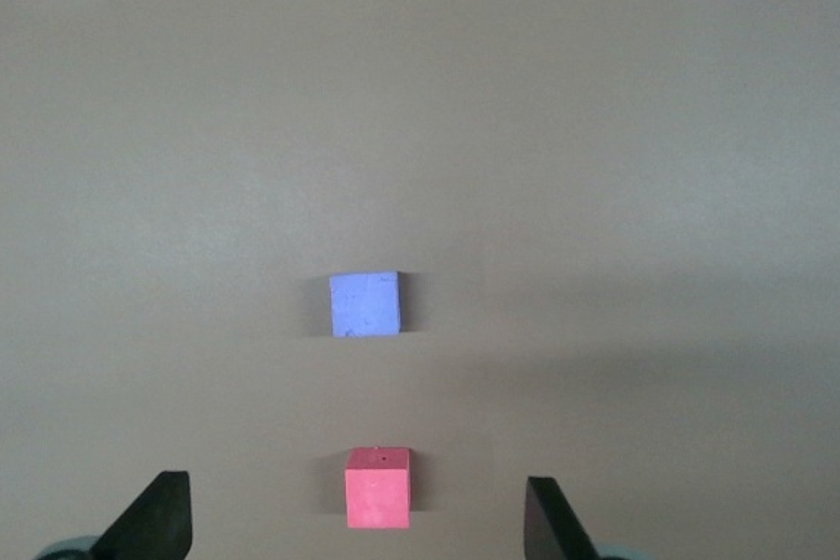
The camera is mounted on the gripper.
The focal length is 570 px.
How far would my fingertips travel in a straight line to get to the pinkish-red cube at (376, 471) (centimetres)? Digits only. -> 39.3
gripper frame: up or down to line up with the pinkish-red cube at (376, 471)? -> down
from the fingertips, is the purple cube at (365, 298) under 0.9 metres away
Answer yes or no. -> yes
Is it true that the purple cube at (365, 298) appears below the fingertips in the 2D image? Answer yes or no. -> no
